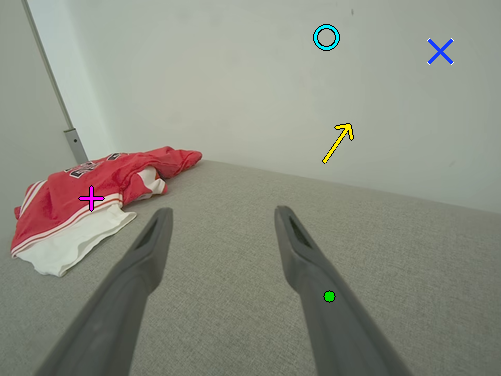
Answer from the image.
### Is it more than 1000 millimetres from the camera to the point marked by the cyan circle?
Nope.

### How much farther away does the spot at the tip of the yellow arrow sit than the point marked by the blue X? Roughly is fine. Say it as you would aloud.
One hundred thirteen millimetres.

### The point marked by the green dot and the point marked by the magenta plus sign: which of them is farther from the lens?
The point marked by the magenta plus sign.

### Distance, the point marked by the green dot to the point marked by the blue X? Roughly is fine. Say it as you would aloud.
Four hundred eighty-nine millimetres.

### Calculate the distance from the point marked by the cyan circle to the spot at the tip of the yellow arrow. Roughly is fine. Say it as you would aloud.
One hundred sixty-three millimetres.

